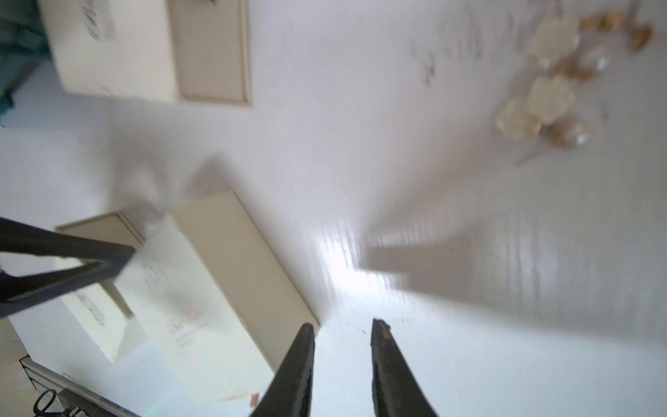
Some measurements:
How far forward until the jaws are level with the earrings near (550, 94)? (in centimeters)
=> Estimated 1.6 cm.
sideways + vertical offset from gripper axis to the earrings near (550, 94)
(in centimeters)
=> The gripper should go 6.5 cm to the right and 8.5 cm up.
